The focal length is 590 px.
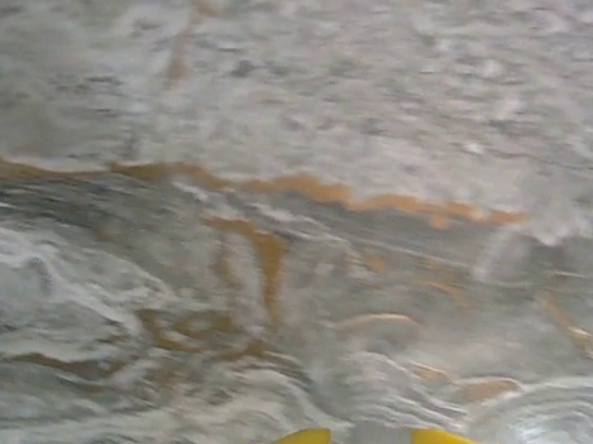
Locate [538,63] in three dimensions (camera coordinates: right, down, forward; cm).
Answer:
(4.2, -2.8, 9.9)

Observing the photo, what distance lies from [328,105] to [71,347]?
2.15 inches

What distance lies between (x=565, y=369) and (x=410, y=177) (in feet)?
0.19

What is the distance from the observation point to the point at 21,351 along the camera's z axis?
0.09 meters

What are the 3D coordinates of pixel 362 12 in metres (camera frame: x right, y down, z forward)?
(0.010, -0.032, 0.091)

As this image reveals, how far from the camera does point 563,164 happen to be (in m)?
0.11

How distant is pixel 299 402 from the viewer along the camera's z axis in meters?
0.11

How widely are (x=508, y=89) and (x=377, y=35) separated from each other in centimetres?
2.6

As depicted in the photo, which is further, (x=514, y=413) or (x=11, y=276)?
(x=514, y=413)

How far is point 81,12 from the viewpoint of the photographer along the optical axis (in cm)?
8.3

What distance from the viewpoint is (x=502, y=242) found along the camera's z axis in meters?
0.11

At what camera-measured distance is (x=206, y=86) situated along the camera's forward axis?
0.09 metres

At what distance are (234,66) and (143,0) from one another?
0.01 metres

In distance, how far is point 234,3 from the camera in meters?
0.09

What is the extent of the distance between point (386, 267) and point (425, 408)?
1.25 inches

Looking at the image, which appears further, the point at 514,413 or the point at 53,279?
the point at 514,413

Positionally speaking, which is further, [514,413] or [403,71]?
[514,413]

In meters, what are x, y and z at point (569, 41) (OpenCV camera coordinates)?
(0.048, -0.032, 0.100)

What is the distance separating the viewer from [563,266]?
0.365 ft

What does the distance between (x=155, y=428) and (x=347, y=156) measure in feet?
0.18

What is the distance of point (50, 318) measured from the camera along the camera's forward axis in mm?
92
